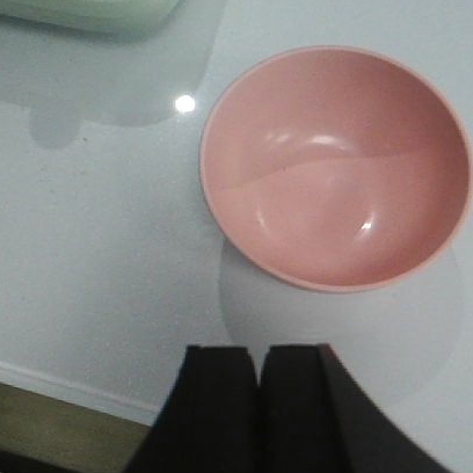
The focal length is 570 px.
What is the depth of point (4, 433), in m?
0.98
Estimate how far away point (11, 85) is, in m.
0.36
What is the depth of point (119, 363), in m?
0.30
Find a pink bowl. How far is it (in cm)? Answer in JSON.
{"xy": [337, 175], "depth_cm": 33.3}
